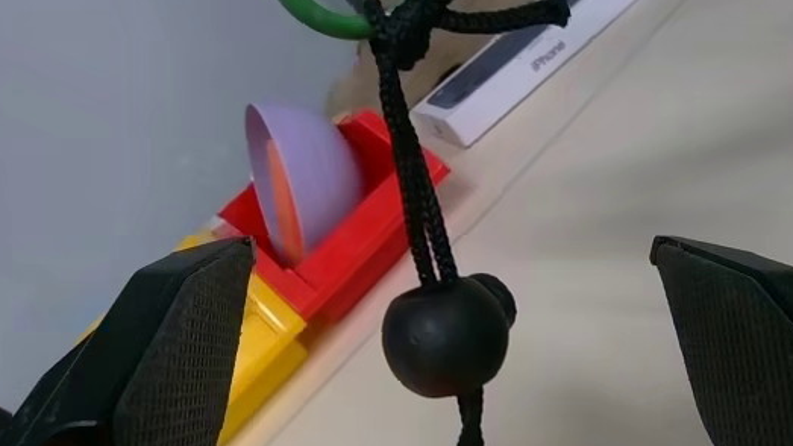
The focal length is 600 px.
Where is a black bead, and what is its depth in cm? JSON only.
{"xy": [446, 332], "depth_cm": 9.1}
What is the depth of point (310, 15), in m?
0.11
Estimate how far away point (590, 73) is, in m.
0.39
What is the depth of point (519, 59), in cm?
43.4
